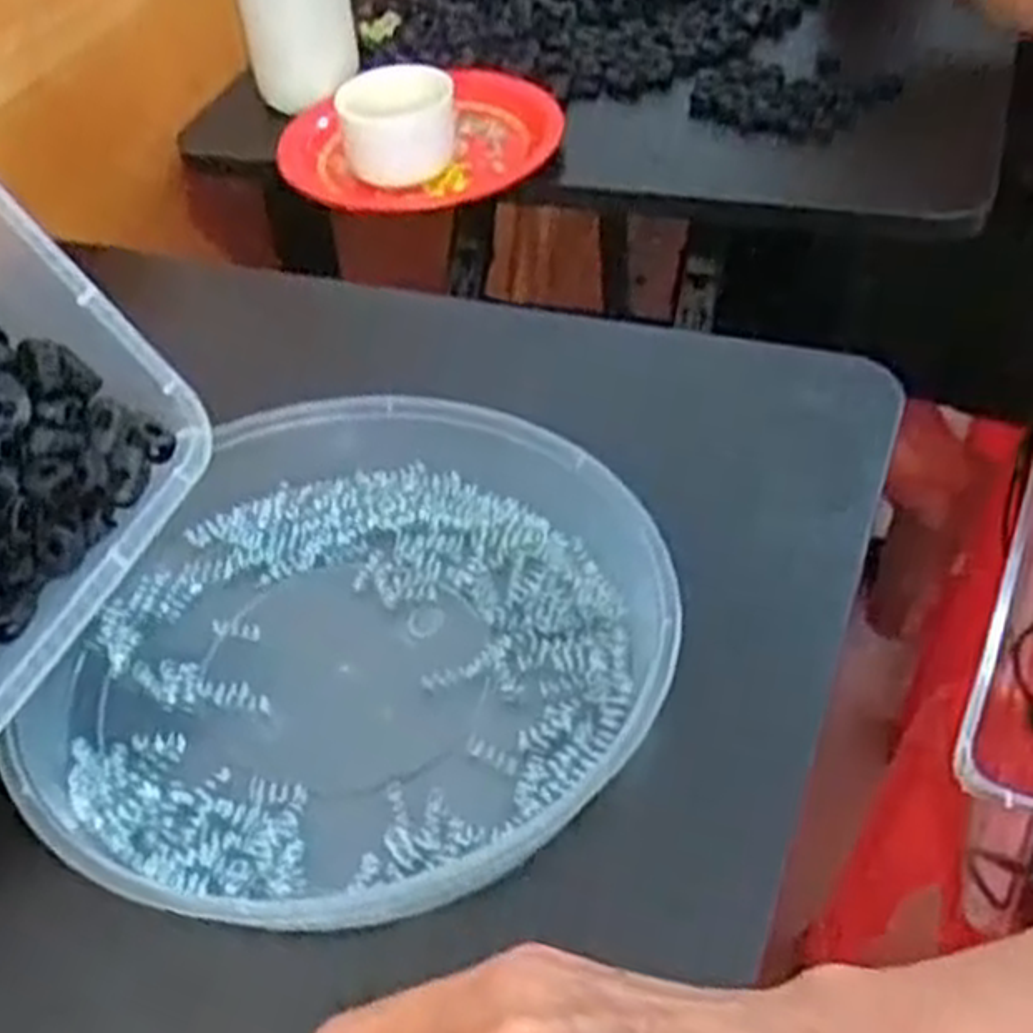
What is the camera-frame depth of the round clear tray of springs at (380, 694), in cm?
45.4
